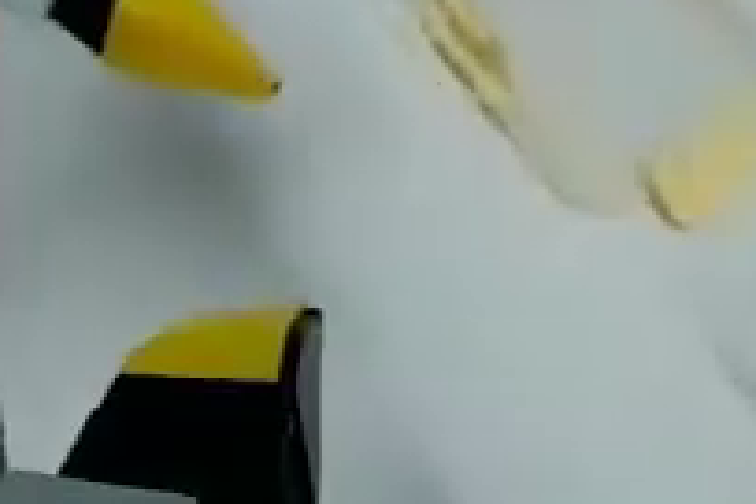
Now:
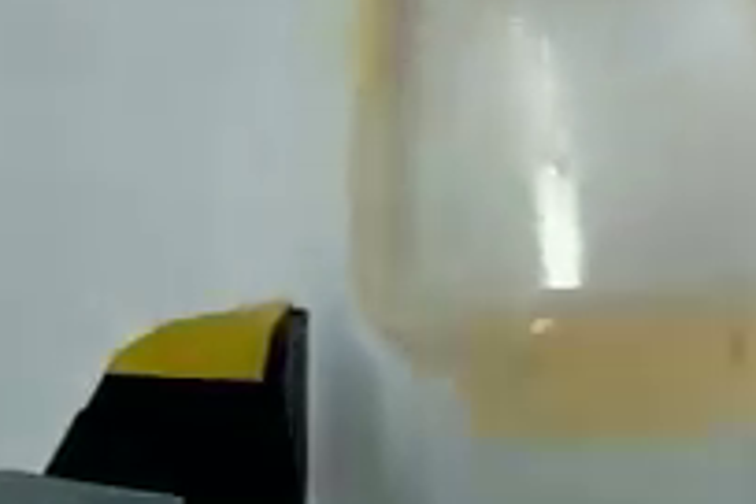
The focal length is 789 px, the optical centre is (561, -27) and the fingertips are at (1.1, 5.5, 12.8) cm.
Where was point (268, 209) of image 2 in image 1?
[475, 255]
